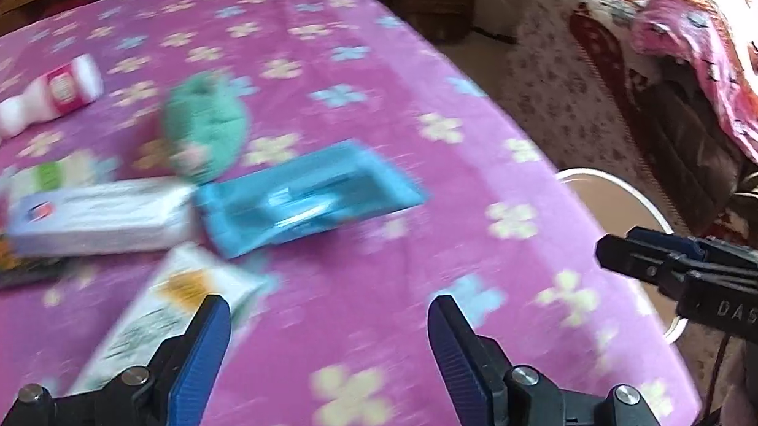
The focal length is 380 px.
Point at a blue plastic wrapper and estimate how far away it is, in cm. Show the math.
Location: (309, 199)
Edges: (298, 157), (320, 232)
Apparent span = √((320 - 298)² + (232 - 157)²) = 78 px
Actual span ≈ 4.5 cm
Depth = focal length · actual span / apparent span = 380 · 4.5 / 78 = 21.9 cm
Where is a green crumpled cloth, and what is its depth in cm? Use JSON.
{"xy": [205, 119], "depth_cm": 23.7}
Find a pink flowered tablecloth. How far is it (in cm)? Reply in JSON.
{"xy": [364, 79], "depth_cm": 35.7}
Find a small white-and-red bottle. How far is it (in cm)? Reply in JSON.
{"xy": [51, 94], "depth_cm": 27.2}
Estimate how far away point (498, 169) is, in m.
0.29
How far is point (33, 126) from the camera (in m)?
0.29
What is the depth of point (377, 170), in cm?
20.9
